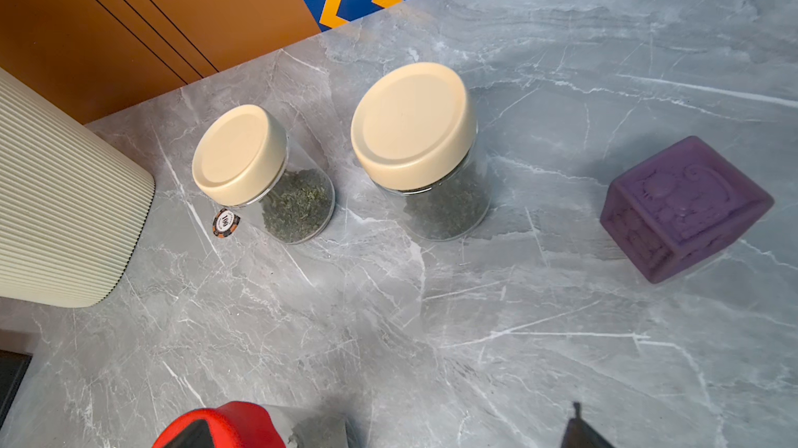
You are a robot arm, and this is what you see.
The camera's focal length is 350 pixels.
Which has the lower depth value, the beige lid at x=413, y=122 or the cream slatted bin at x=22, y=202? the beige lid
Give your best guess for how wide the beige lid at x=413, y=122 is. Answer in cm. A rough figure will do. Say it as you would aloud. eight centimetres
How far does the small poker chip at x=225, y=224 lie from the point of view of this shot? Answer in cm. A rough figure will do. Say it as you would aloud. forty-three centimetres
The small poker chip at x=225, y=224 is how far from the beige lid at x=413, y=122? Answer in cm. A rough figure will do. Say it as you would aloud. thirty centimetres
